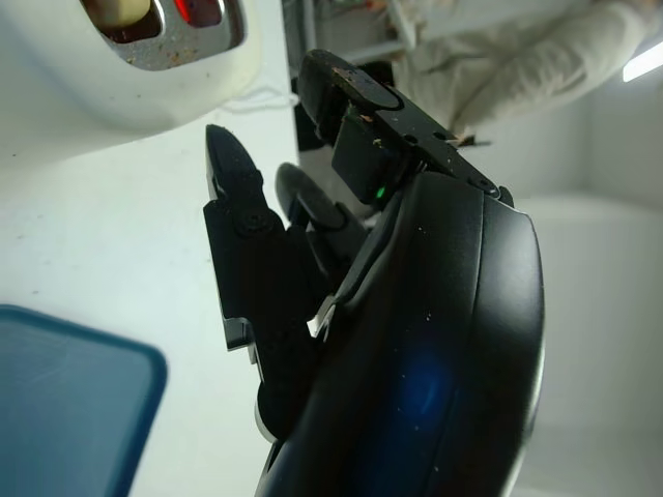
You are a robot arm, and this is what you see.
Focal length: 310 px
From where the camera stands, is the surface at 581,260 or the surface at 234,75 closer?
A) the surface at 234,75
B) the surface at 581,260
A
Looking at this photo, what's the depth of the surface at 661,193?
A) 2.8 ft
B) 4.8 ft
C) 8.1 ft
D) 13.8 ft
C
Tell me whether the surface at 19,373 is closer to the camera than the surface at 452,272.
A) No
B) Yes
A
